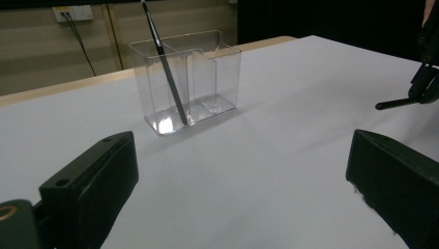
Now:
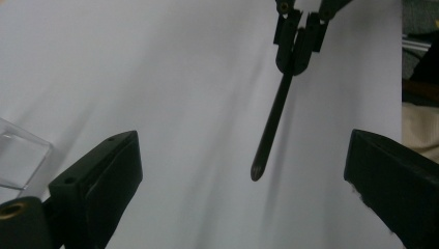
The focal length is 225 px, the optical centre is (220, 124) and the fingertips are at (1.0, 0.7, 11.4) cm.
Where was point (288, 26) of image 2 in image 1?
[426, 69]
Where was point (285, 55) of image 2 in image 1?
[417, 88]
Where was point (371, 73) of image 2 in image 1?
out of view
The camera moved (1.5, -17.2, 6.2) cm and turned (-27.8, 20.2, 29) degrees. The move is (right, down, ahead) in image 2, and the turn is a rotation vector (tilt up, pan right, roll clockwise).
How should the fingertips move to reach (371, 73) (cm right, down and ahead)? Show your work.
Same point in image 1: out of view, so can't triangulate
Estimated depth ≈ 23.4 cm
Right of the camera ≈ 15.9 cm
Down from the camera ≈ -5.4 cm
From the fingertips = (right, down, depth) − fingertips = (15.9, -5.4, 23.4) − (1.0, 0.7, 11.4) = (14.9, -6.1, 12.0) cm
Is that point where the fingertips would close? no
